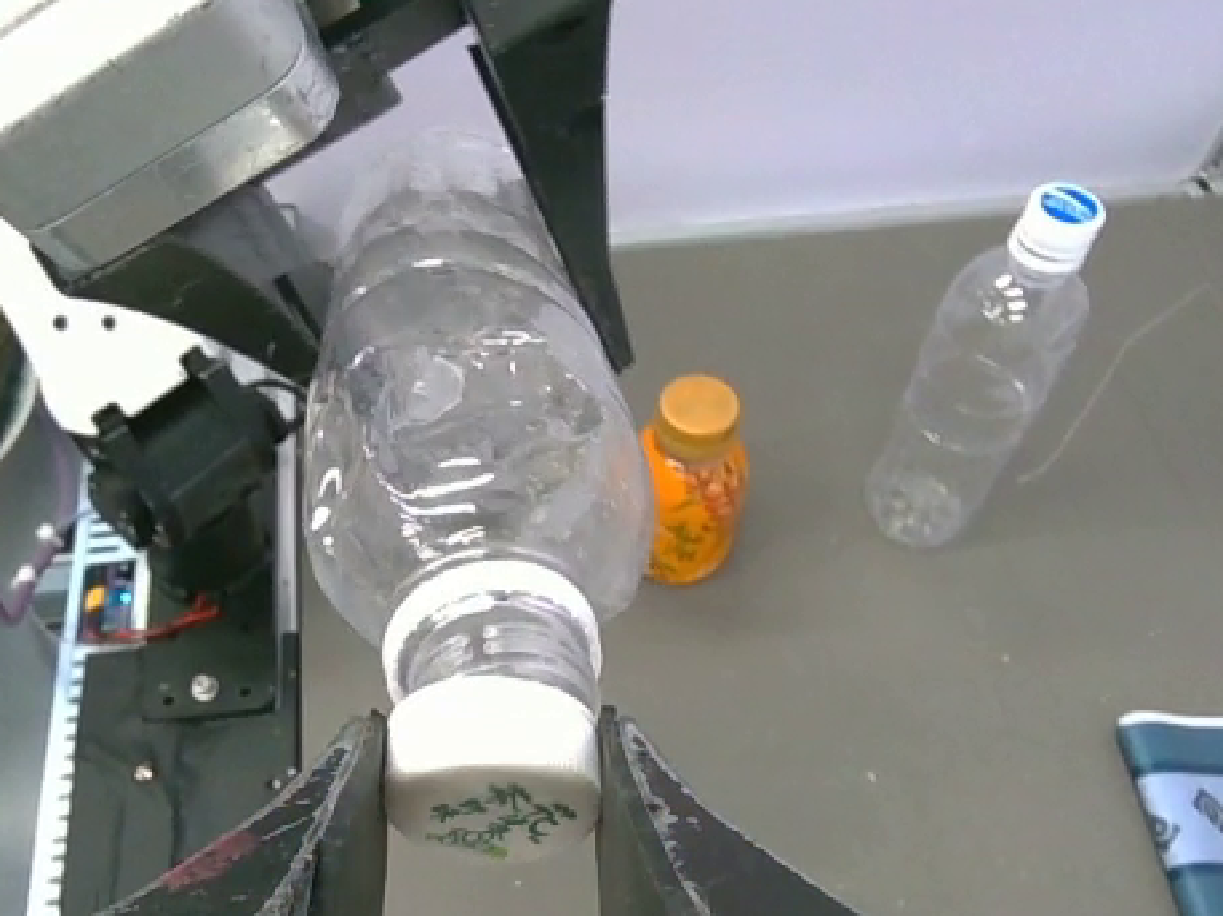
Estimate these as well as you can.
Scanning the photo bottom row first and moving up, which gets encountered earlier, the squat orange bottle near (700, 471) or the white cap near (1064, 217)?
The squat orange bottle
If this shot were displayed mirrored, like a selfie preview, is the squat orange bottle near (700, 471) on the right or left of the white cap near (1064, 217)?
Right
Reading the picture as a north-up map, is the white cap near (1064, 217) further north than the squat orange bottle near (700, 471)?
Yes
If the squat orange bottle near (700, 471) and the white cap near (1064, 217) got mixed up and traded places, where would the squat orange bottle near (700, 471) sit relative to the white cap near (1064, 217) afterward, left or right?
Right
